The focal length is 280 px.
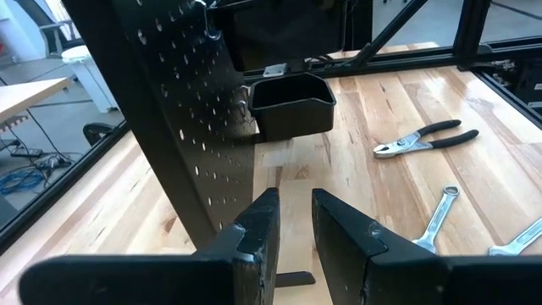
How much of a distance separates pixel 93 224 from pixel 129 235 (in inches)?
2.68

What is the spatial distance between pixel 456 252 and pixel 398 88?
1.172 feet

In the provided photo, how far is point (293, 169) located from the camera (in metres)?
0.386

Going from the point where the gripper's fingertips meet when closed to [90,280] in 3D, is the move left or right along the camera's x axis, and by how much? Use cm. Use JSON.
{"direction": "left", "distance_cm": 3.3}

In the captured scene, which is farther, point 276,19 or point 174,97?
point 276,19

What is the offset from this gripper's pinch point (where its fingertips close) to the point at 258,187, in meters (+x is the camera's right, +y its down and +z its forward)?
(-0.030, 0.025, 0.259)

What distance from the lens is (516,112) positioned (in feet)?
1.329

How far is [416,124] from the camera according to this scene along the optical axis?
1.391 feet

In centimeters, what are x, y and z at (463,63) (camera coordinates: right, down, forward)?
(38.4, -18.3, 54.7)

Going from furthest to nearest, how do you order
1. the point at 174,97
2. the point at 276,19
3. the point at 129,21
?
the point at 276,19 → the point at 174,97 → the point at 129,21

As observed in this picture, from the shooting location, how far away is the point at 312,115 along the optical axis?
13.46 inches

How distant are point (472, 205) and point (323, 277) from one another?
18.1 cm

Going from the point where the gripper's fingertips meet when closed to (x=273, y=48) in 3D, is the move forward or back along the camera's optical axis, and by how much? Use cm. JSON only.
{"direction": "forward", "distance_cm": 12.0}

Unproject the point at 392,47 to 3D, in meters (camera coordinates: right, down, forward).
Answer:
(0.287, -0.257, 0.656)

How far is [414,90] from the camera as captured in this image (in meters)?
0.508

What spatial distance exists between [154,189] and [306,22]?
0.311 metres

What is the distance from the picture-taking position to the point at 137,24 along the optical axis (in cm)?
12.4

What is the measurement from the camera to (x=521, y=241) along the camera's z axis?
25.0 centimetres

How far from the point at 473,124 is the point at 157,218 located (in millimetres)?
462

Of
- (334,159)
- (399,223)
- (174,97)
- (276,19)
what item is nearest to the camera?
(174,97)

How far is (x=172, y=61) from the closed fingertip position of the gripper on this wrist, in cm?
10.8

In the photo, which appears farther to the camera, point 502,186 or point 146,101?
point 502,186

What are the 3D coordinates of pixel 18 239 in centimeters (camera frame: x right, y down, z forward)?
(-33.9, 11.3, 36.1)

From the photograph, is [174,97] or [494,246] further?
[494,246]

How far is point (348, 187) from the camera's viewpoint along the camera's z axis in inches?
13.44

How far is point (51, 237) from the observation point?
0.352 meters

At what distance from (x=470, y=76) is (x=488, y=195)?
0.326 m
